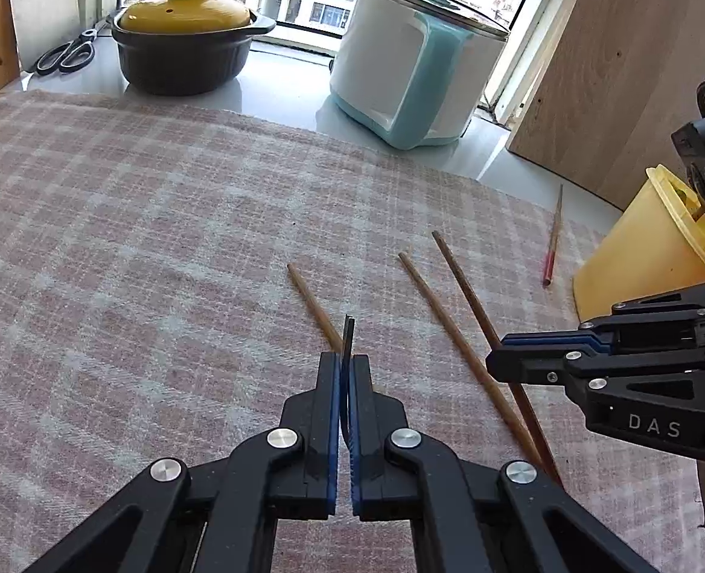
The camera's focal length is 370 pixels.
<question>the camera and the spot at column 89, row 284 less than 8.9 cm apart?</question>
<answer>no</answer>
